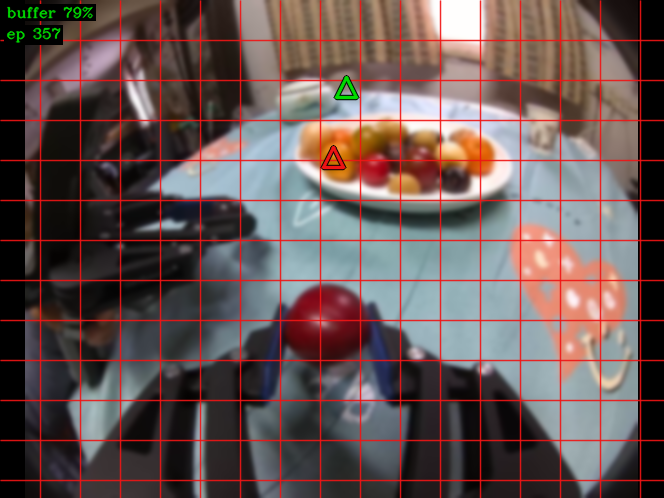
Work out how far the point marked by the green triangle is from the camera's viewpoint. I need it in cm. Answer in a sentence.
From the look of it, the point marked by the green triangle is 101.9 cm from the camera.
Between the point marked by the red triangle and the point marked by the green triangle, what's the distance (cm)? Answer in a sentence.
From the point marked by the red triangle to the point marked by the green triangle it is 110.3 cm.
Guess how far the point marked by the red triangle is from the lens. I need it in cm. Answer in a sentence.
Relative to the camera, the point marked by the red triangle sits at a depth of 22.5 cm.
